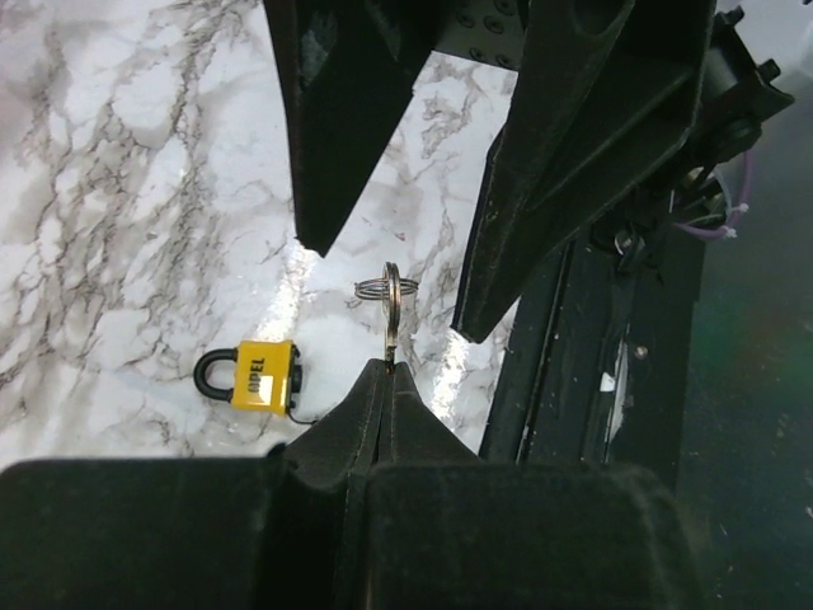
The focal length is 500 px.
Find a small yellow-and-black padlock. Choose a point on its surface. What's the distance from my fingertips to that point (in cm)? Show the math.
Where the fingertips would meet: pixel (388, 374), depth: about 14.9 cm
Small yellow-and-black padlock: pixel (269, 369), depth: about 31.4 cm
Forward = object depth - fingertip depth = 31.4 - 14.9 = 16.5 cm
Right of the fingertips: about -8.2 cm
Down from the fingertips: about 1.8 cm
Total distance = sqrt(forward^2 + right^2 + down^2) = sqrt(16.5^2 + (-8.2)^2 + 1.8^2) = 18.5 cm
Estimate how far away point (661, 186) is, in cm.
44.5
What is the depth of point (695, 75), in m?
0.111
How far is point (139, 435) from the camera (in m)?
0.311
